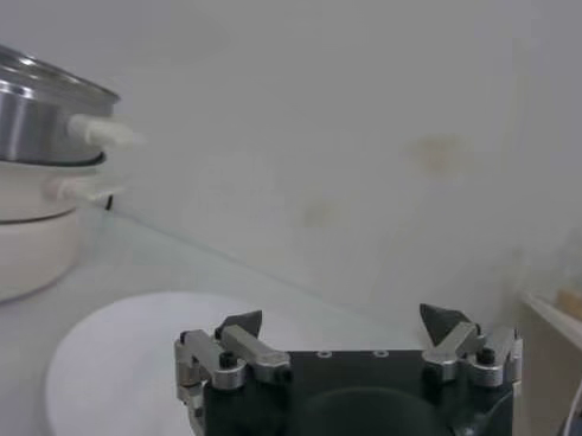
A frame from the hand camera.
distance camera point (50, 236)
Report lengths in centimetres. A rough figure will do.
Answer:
42
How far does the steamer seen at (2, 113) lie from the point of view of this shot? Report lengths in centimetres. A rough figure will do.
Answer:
33
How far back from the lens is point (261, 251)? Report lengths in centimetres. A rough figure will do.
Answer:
73
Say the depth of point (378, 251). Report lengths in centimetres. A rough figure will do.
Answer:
71
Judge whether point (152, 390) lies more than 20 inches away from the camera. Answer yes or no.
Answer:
No
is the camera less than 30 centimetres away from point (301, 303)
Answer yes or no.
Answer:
No
